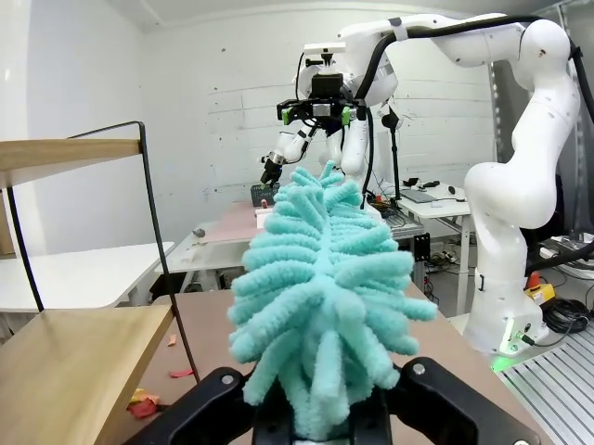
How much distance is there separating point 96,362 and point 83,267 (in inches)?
39.86

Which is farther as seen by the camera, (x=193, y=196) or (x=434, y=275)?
(x=193, y=196)

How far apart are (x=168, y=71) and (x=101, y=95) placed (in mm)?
984

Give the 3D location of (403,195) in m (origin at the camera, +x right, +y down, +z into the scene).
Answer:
(0.711, -0.219, 2.182)

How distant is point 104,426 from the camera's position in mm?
168

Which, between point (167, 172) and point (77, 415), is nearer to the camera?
point (77, 415)

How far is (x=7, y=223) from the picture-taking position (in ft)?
4.761

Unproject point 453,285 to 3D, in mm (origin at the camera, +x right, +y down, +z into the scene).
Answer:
(1292, 476, 2562)

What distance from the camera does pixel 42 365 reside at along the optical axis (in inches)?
8.92

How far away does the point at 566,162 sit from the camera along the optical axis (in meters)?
2.298

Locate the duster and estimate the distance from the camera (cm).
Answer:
(319,305), 8.8 cm

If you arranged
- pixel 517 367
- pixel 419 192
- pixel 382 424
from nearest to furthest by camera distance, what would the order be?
pixel 382 424 → pixel 517 367 → pixel 419 192

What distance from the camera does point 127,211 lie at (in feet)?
8.409

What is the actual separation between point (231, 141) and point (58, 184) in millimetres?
1806

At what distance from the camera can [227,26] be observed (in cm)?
286.4

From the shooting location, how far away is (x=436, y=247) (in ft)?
10.785

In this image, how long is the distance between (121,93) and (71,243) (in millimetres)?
1428

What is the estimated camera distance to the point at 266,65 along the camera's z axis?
118.24 inches
